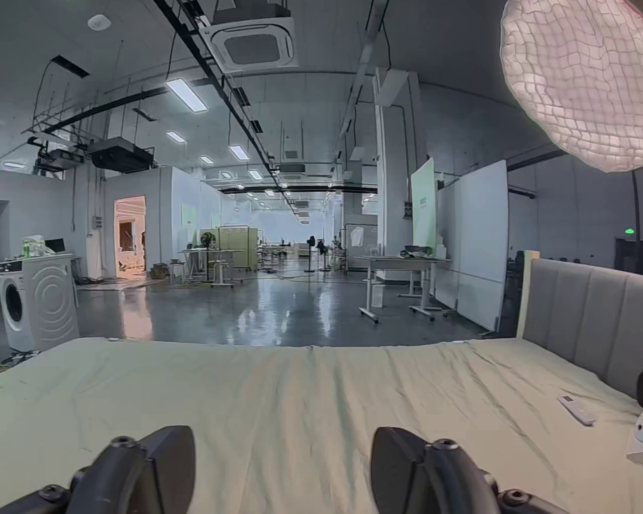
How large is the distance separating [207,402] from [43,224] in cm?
776.0

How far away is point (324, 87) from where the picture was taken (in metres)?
6.307

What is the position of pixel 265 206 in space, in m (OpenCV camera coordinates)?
(-1.431, -1.345, 7.329)

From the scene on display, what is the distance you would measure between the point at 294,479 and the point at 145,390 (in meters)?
0.464

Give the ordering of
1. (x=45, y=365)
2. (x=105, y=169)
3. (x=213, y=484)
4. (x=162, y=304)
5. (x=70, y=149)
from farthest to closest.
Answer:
1. (x=105, y=169)
2. (x=70, y=149)
3. (x=162, y=304)
4. (x=45, y=365)
5. (x=213, y=484)

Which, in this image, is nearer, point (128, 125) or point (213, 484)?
point (213, 484)

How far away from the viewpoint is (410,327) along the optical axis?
3003mm

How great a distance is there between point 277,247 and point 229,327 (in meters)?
4.301

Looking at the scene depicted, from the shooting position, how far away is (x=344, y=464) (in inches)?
15.18

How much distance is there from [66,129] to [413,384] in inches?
314.89

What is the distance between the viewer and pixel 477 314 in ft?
9.631

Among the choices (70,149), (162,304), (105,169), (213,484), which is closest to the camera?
(213,484)

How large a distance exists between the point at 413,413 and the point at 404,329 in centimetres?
249.8

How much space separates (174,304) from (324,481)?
4176mm

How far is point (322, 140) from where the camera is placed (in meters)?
7.934

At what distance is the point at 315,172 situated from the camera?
795.5 centimetres

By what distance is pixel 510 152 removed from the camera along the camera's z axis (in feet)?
23.583

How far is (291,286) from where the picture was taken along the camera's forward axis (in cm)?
554.6

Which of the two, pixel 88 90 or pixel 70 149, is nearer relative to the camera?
pixel 88 90

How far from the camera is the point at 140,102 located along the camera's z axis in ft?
17.650

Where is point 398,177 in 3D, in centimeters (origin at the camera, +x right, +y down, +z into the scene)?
(169.6, -178.5, 605.1)

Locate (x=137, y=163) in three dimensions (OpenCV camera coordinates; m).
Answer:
(-4.539, -2.613, 6.048)
